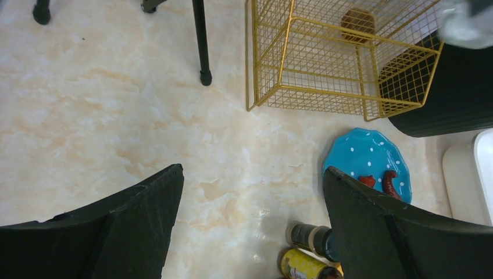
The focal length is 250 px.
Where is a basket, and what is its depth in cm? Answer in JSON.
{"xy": [346, 53], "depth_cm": 52.1}
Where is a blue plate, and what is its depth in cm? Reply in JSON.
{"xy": [363, 154], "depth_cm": 47.2}
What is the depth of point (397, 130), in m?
0.53
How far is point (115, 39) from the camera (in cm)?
37.1
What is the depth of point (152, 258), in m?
0.10
